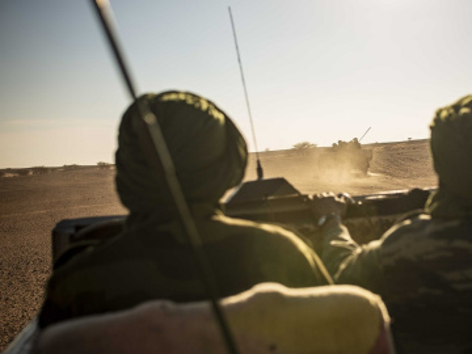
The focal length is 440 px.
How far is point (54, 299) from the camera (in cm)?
84.1
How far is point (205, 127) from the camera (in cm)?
98.1
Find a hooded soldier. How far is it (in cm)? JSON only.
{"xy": [163, 235], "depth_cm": 89.1}
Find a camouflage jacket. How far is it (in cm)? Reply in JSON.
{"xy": [178, 266], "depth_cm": 84.9}
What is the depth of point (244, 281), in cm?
88.5
